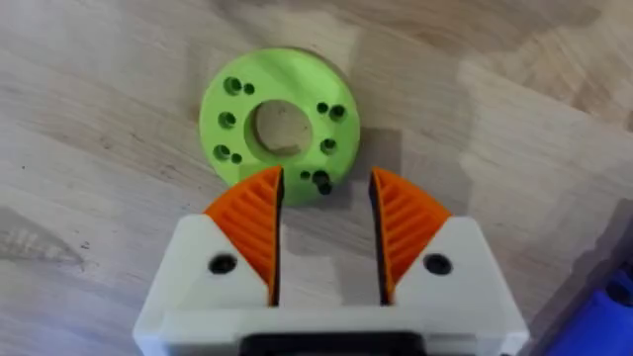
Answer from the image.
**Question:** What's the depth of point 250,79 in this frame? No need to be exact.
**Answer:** 19 centimetres.

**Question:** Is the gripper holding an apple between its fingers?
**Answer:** No, there is no apple between the gripper's fingers.

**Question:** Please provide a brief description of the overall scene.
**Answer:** A gripper with two white fingers and ridged orange pads is positioned above a pale wood-grain surface. A lime-green ring with a central opening and several small holes lies just beyond the fingertips. Part of a blue object is visible at the lower right edge.

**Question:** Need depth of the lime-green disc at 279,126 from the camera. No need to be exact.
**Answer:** 22 centimetres.

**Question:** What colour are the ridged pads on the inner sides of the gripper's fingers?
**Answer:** Orange with black edges.

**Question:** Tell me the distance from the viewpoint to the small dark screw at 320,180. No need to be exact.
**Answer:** 21 centimetres.

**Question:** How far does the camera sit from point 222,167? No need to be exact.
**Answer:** 21 centimetres.

